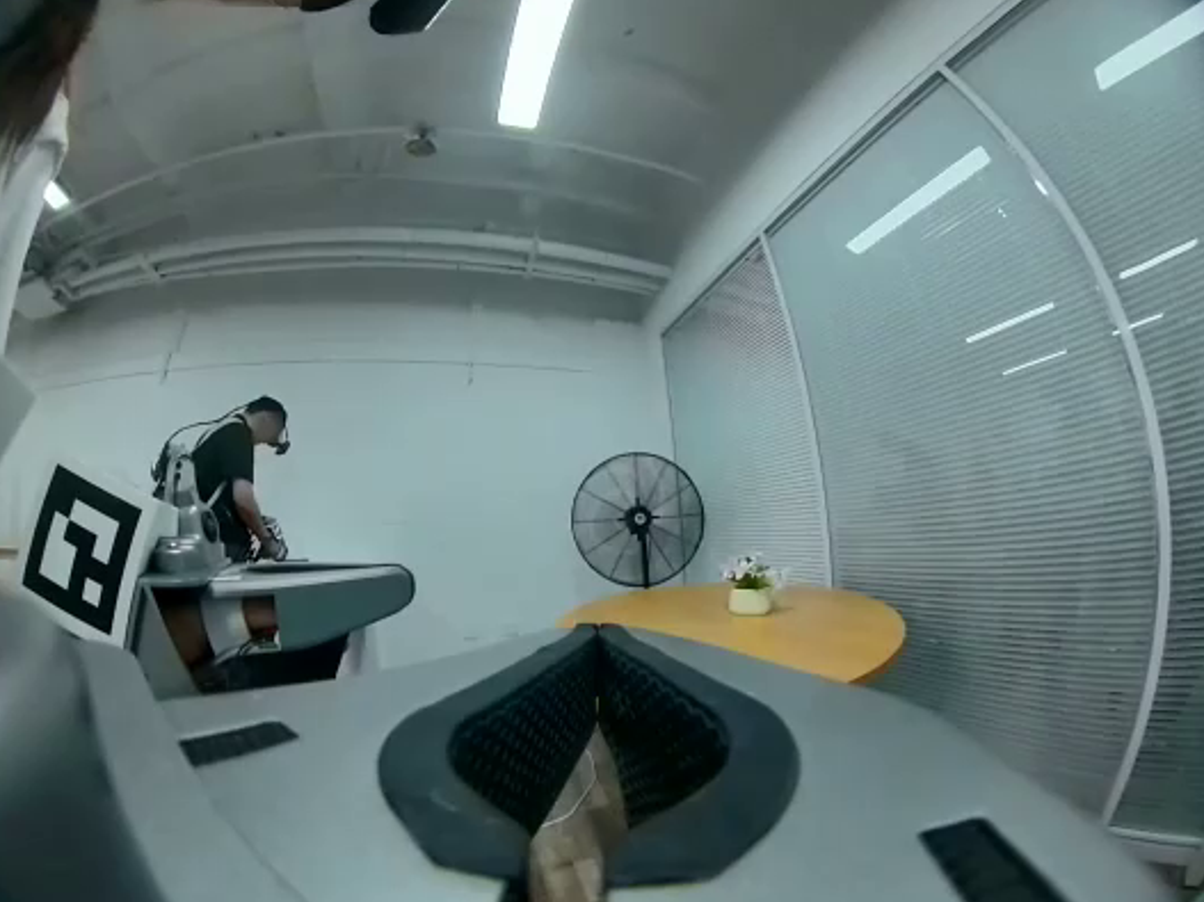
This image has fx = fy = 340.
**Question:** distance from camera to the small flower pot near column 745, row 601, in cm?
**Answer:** about 94cm

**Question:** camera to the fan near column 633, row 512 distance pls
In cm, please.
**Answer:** about 202cm

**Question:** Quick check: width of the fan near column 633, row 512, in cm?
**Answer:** about 80cm

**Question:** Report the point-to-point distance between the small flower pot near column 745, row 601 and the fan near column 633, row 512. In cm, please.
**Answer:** about 110cm

